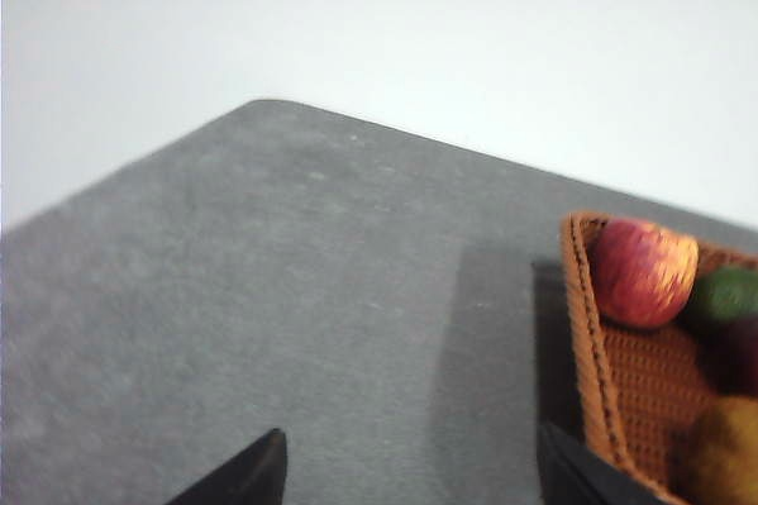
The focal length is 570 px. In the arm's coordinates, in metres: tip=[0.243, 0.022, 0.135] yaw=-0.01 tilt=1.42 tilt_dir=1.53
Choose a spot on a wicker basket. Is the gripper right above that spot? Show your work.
Wicker basket: at (591, 332)
Where the gripper would land: below the image
Error right in the image ≈ 0.106 m
Error up in the image ≈ 0.163 m
Image right, in the arm's axes = (cos(yaw), sin(yaw)) = (cos(-0.01), sin(-0.01)) = (1.000, -0.010)
Image up, in the arm's axes = (-sin(yaw), cos(yaw)) = (0.010, 1.000)
Move = error right · image right + error up · image up = 0.106 · (1.000, -0.010) + 0.163 · (0.010, 1.000) = (0.108, 0.162) m
New position = tip + move = (0.243, 0.022) + (0.108, 0.162) = (0.351, 0.184) m
Length of the move = √(0.108² + 0.162²) = 0.195 m
Lined up (within 0.02 m)? 0.195 ≥ 0.02, so no
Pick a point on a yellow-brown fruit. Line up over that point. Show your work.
Yellow-brown fruit: at (749, 462)
Where the gripper would land: below the image
Error right in the image ≈ 0.167 m
Error up in the image ≈ 0.097 m
Image right, in the arm's axes = (cos(yaw), sin(yaw)) = (cos(-0.01), sin(-0.01)) = (1.000, -0.010)
Image up, in the arm's axes = (-sin(yaw), cos(yaw)) = (0.010, 1.000)
Move = error right · image right + error up · image up = 0.167 · (1.000, -0.010) + 0.097 · (0.010, 1.000) = (0.168, 0.095) m
New position = tip + move = (0.243, 0.022) + (0.168, 0.095) = (0.411, 0.117) m
Length of the move = √(0.168² + 0.095²) = 0.193 m
Lined up before moving (within 0.02 m)? 0.193 ≥ 0.02, so no
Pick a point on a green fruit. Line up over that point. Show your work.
Green fruit: at (740, 295)
Where the gripper would land: below the image
Error right in the image ≈ 0.234 m
Error up in the image ≈ 0.248 m
Image right, in the arm's axes = (cos(yaw), sin(yaw)) = (cos(-0.01), sin(-0.01)) = (1.000, -0.010)
Image up, in the arm's axes = (-sin(yaw), cos(yaw)) = (0.010, 1.000)
Move = error right · image right + error up · image up = 0.234 · (1.000, -0.010) + 0.248 · (0.010, 1.000) = (0.236, 0.246) m
New position = tip + move = (0.243, 0.022) + (0.236, 0.246) = (0.479, 0.268) m
Length of the move = √(0.236² + 0.246²) = 0.341 m
Lined up before moving (within 0.02 m)? 0.341 ≥ 0.02, so no
